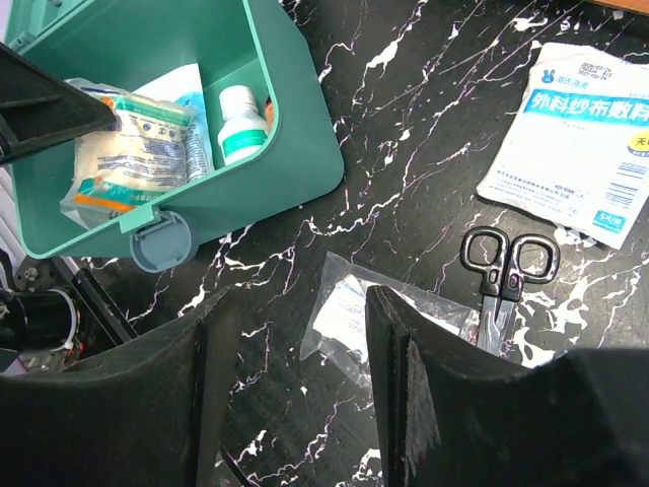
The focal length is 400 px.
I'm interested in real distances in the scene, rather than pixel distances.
How far is pixel (x=196, y=450) away from pixel (x=611, y=73)?
Answer: around 297 millimetres
How far is pixel (x=384, y=77) away from pixel (x=83, y=62)?
Answer: around 236 millimetres
How far is pixel (x=191, y=152) away from pixel (x=370, y=252)?
Answer: around 172 millimetres
Is pixel (x=519, y=203) at a shallower depth than pixel (x=191, y=152)?
Answer: yes
Is pixel (x=370, y=252) nearer to the camera than pixel (x=196, y=450), or the other way round?
Answer: pixel (x=196, y=450)
